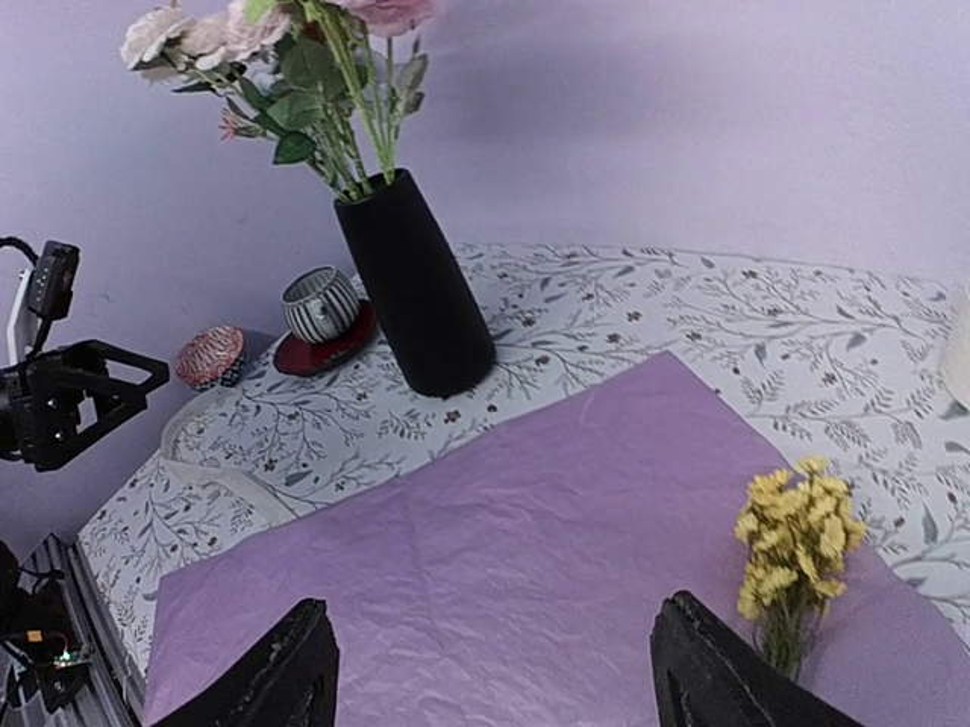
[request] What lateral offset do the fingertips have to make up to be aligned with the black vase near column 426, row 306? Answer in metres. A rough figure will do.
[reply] 0.05 to the left
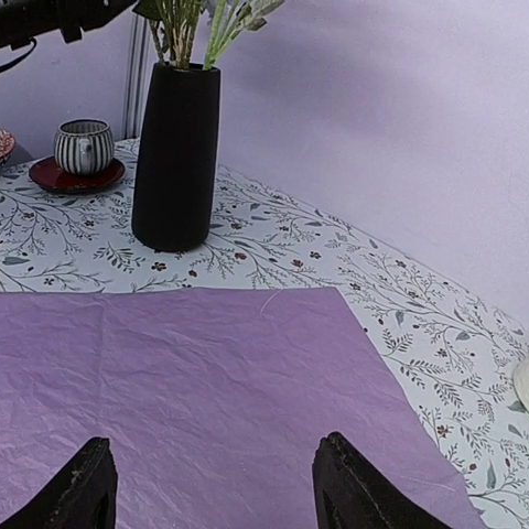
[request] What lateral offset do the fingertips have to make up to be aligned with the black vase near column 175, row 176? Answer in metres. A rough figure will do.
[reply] 0.04 to the left
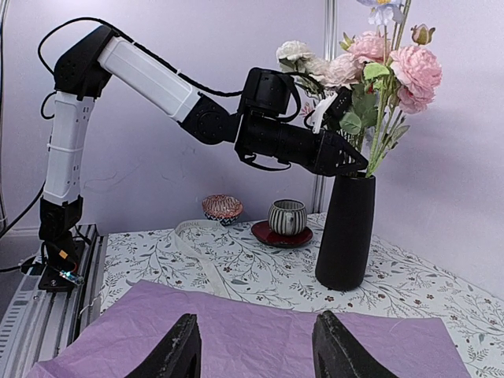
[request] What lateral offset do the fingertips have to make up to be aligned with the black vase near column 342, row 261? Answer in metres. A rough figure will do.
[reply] 0.16 to the right
